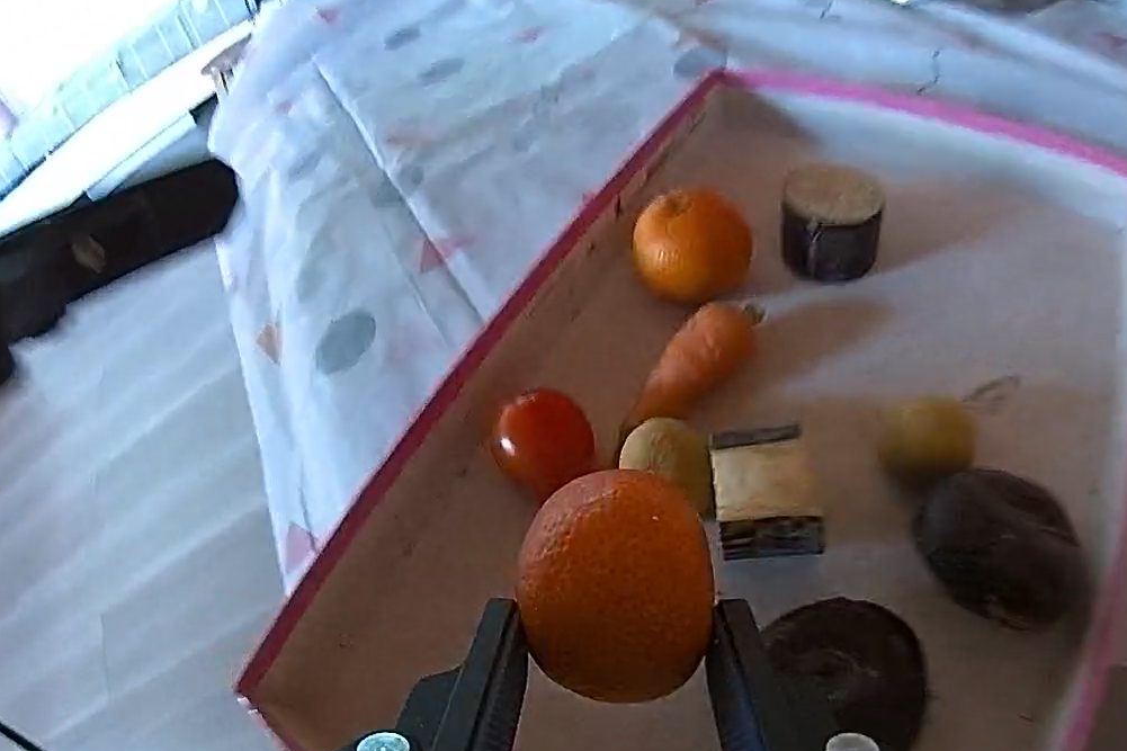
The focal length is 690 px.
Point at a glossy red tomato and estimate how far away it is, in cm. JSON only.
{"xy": [543, 440], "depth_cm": 19.2}
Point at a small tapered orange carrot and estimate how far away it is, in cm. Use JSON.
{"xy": [695, 356], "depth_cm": 20.1}
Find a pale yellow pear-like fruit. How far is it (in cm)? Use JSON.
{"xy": [926, 431], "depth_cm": 16.8}
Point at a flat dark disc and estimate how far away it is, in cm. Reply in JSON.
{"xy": [856, 662], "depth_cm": 13.9}
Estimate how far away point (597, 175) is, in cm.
29.6
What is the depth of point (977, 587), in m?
0.14
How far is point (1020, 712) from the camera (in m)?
0.14
